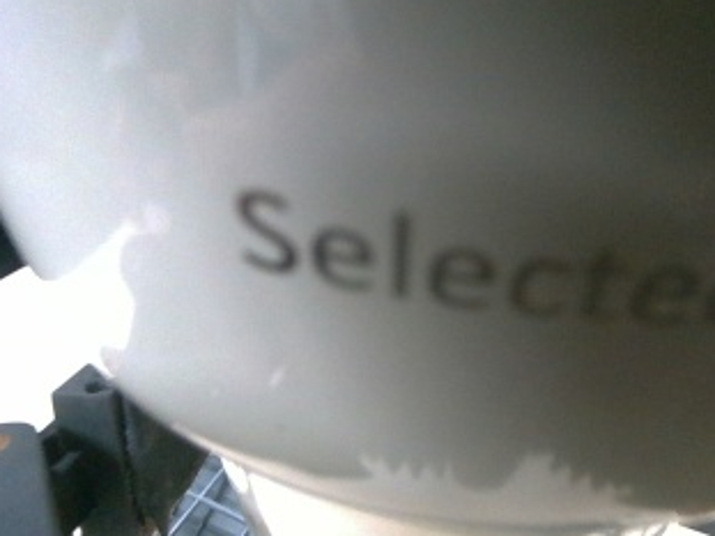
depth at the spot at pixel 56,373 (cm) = 36
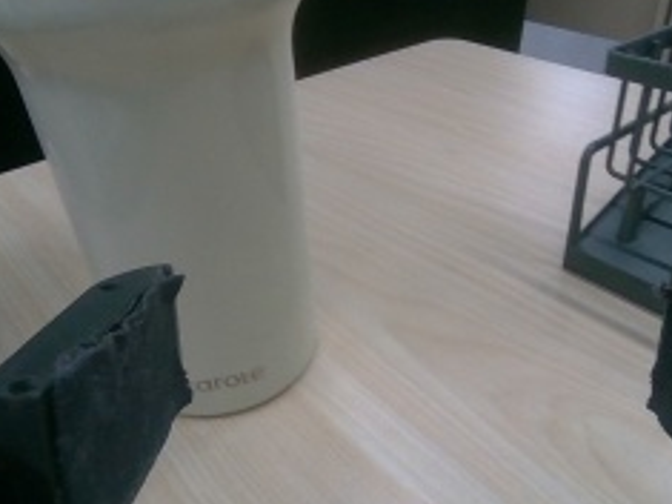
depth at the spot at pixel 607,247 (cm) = 29
